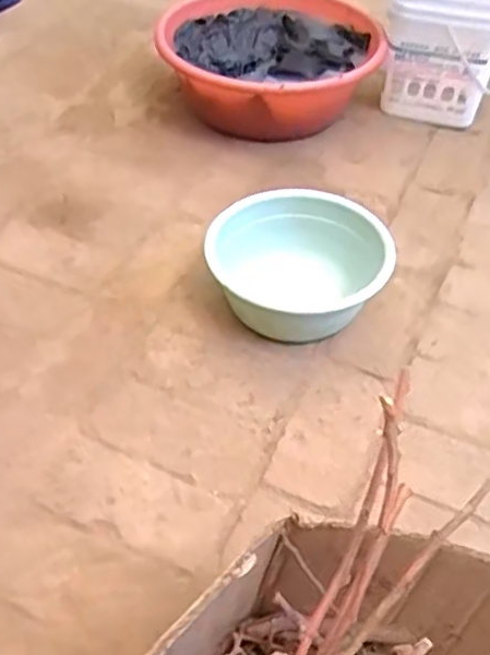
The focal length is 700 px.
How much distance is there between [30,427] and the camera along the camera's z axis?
92.3 centimetres

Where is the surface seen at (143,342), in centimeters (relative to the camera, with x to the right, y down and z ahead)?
(-15.3, 2.3, 104.6)

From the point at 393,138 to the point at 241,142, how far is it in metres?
0.296

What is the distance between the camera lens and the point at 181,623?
514 millimetres

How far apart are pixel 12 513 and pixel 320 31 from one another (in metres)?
1.142

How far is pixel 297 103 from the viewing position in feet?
4.335

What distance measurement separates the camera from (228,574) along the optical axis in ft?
1.779

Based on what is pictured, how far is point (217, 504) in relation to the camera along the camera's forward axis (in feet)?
2.869

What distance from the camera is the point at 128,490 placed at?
859 millimetres

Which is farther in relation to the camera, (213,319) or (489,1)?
(489,1)

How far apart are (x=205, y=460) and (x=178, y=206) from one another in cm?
52.2

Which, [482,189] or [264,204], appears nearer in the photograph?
[264,204]

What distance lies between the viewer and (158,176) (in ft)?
4.265

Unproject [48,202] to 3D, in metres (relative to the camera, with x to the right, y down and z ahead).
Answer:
(-0.348, -0.220, 1.236)

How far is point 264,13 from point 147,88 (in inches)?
11.47

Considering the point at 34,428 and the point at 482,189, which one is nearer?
the point at 34,428

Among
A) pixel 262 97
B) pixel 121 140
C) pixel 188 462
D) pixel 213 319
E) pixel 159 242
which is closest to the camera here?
pixel 188 462

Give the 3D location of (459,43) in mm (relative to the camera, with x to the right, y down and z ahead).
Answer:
(394, -521, 1340)

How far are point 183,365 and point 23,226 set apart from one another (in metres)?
0.450

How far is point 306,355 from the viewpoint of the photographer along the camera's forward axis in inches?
40.65

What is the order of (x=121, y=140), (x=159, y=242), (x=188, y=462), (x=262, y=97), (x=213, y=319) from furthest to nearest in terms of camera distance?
(x=121, y=140), (x=262, y=97), (x=159, y=242), (x=213, y=319), (x=188, y=462)

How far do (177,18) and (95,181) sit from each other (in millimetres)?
454

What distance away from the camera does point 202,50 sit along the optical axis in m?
1.396
